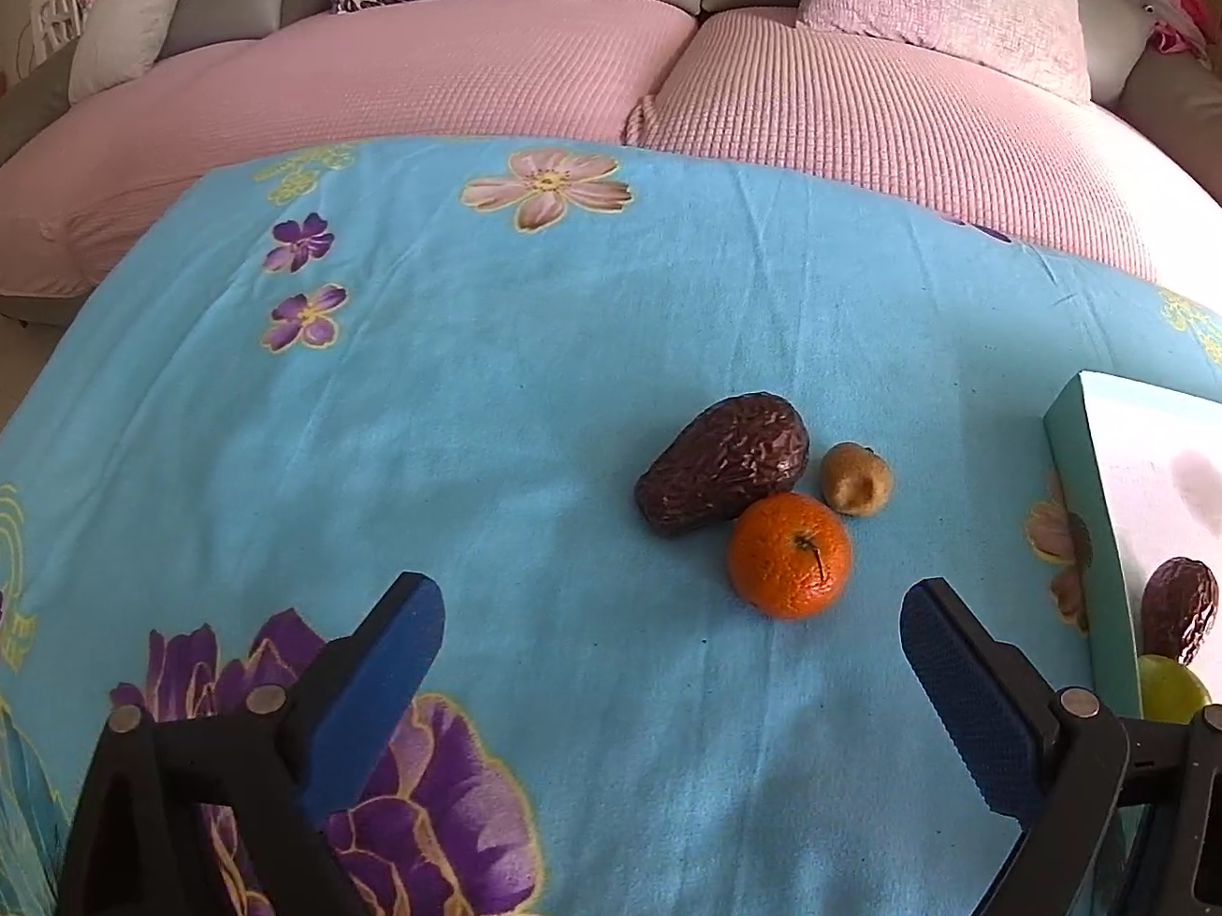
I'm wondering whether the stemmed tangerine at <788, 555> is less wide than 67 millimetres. Yes.
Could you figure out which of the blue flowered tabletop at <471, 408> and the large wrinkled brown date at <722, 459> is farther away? The blue flowered tabletop sits farther back.
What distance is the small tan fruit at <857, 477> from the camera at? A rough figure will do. Close to 18 centimetres.
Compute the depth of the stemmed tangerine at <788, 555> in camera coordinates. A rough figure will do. Depth: 15 centimetres.
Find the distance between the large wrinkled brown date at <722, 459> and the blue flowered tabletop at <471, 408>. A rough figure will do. Straight line: 9 centimetres.
